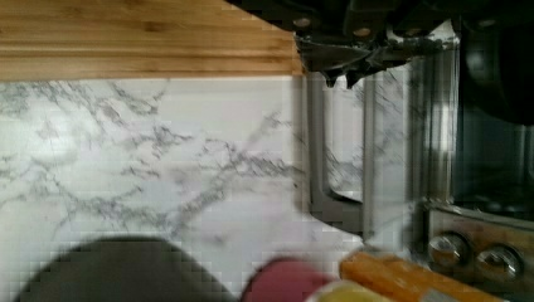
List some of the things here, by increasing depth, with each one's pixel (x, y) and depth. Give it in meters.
wooden cutting board: [39, 39]; 0.255 m
dark gray round object: [137, 268]; 0.287 m
red round object: [282, 279]; 0.354 m
black pan: [496, 64]; 0.415 m
stainless steel stove: [472, 175]; 0.515 m

